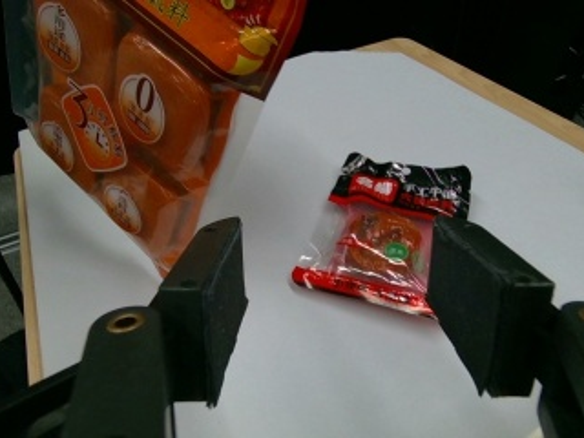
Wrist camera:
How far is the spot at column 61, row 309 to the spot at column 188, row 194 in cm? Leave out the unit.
16.1
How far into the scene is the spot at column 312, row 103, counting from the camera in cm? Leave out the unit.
48.2
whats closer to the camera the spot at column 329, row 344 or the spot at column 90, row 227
spot at column 329, row 344
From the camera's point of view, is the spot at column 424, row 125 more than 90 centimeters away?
No
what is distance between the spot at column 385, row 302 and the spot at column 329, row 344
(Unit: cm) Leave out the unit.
4.8
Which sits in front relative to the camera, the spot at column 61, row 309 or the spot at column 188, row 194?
spot at column 188, row 194
